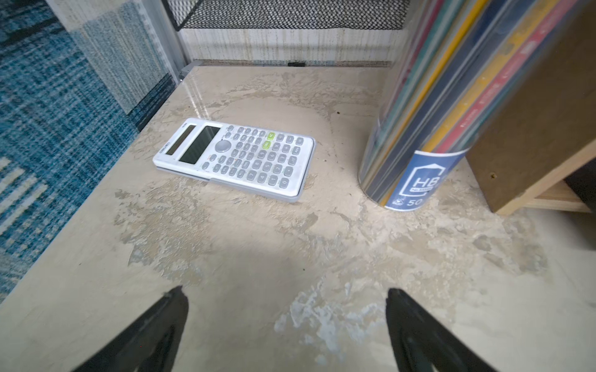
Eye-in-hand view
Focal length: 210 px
side shift to align with the blue-capped pencil tube at (416, 128) (millimeters) ... right: 81
horizontal and vertical end effector correction for the grey calculator at (235, 158) (millimeters) ... left: 58, then up: 7
forward distance from fingertips along the tool axis to the grey calculator at (235, 158) (millimeters) ... 150
